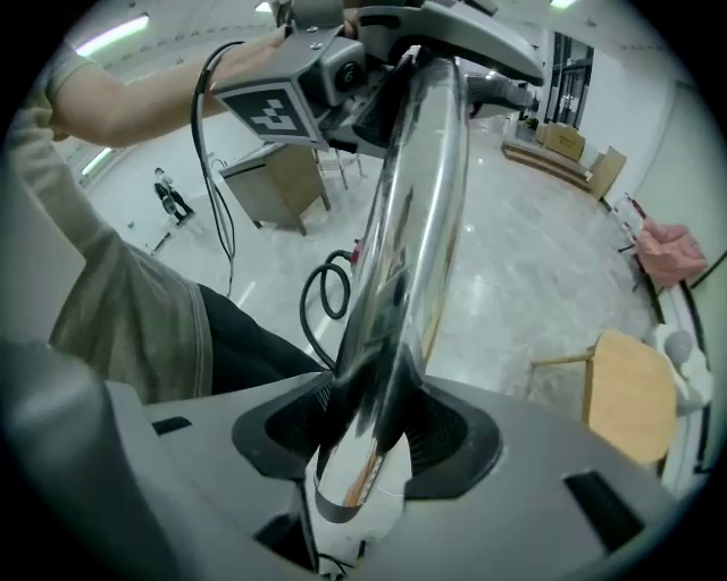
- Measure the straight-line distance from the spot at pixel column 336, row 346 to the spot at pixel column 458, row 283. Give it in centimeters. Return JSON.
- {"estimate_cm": 81.4}
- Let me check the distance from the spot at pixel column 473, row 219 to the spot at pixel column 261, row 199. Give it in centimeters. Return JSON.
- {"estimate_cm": 182.6}
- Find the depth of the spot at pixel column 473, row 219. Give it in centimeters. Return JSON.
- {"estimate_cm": 128.8}
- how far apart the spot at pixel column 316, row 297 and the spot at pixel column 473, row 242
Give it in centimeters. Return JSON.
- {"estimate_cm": 120.0}
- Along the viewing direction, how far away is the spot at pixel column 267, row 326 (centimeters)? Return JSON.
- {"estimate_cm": 102.5}
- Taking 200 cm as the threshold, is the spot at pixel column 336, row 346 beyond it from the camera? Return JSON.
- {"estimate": false}
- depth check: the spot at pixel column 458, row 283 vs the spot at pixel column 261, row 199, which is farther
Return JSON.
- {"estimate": "spot at pixel column 261, row 199"}
